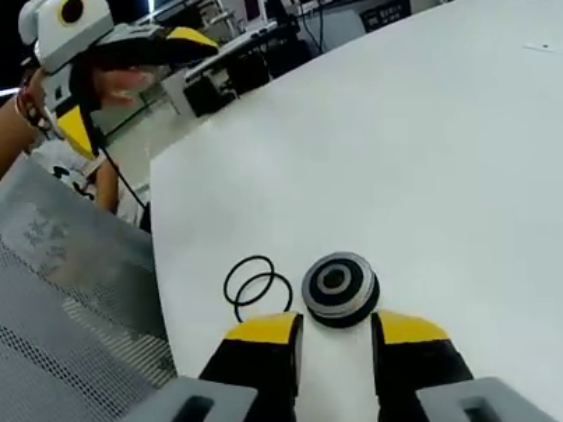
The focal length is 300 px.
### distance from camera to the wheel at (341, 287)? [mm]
152 mm

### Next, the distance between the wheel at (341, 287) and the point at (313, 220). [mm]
87 mm

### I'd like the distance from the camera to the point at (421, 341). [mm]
79 mm

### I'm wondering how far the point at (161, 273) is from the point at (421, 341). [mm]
253 mm

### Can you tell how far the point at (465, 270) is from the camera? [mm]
141 mm

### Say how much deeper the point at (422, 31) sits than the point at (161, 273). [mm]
226 mm

